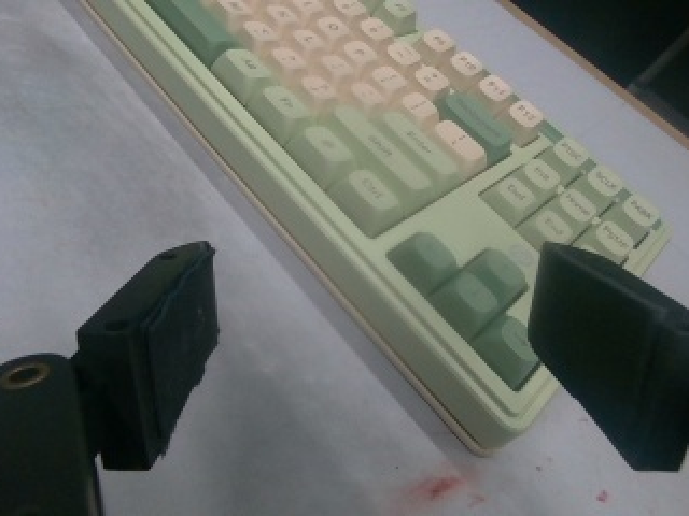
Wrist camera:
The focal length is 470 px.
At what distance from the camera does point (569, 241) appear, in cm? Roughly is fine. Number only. 18
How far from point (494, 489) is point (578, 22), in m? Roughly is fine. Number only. 1.70
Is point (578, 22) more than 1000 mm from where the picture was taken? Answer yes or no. yes
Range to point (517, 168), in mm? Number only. 201
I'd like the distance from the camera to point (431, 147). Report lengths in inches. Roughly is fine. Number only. 7
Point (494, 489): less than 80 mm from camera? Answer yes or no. no
